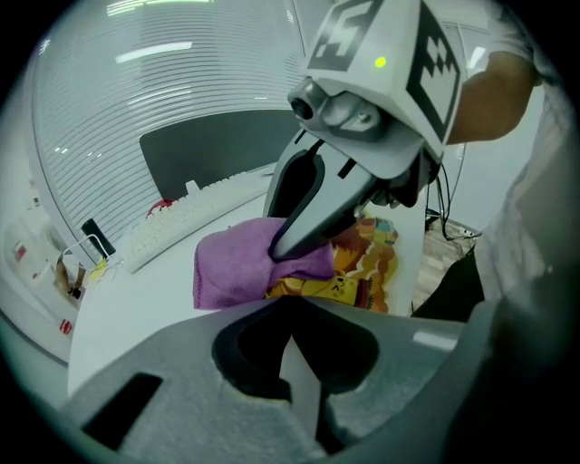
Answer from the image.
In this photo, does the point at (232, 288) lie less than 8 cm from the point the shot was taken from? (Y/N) N
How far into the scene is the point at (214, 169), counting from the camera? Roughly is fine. 43 cm
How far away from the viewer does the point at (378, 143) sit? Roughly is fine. 7 cm
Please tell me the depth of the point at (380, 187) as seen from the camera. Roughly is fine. 9 cm
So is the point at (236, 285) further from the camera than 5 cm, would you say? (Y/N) Y
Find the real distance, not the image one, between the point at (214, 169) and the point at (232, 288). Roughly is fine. 48 cm
